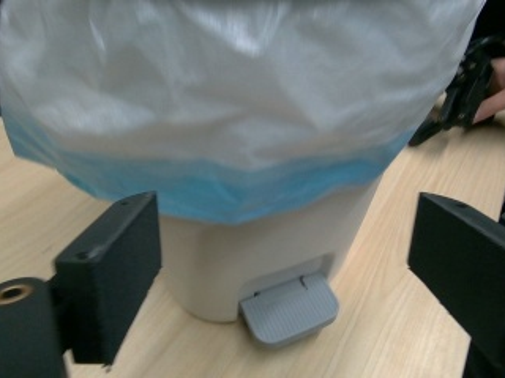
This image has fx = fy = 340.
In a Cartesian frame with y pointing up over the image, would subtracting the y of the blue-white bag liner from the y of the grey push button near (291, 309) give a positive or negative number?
negative
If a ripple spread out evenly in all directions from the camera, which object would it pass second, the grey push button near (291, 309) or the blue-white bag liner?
the grey push button
